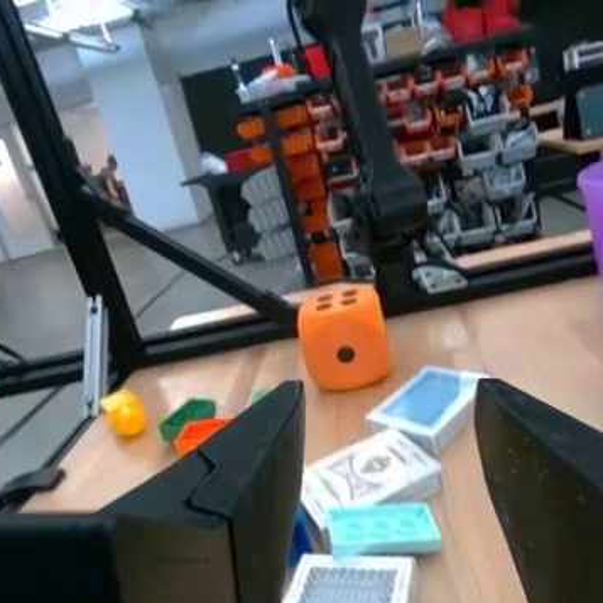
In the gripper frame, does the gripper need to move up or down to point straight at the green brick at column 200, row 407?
down
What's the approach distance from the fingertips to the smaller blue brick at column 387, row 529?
about 6.3 in
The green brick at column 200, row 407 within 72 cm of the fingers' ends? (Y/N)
Y
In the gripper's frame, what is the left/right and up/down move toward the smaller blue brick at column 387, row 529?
right by 0.8 in, then down by 7.1 in
